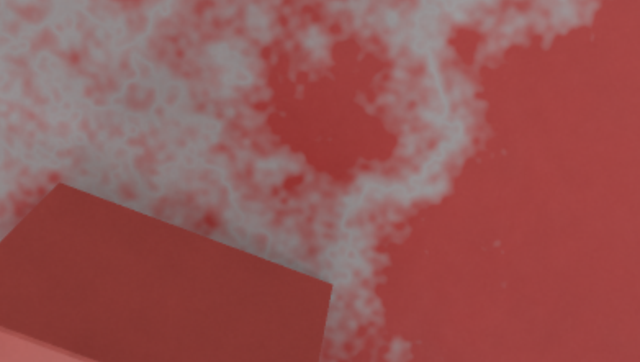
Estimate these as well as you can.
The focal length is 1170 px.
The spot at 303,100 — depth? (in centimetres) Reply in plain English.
The camera is separated from the spot at 303,100 by 20.1 cm.

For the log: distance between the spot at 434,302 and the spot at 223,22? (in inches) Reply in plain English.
The segment joining the spot at 434,302 and the spot at 223,22 has a length of 2.4 in.

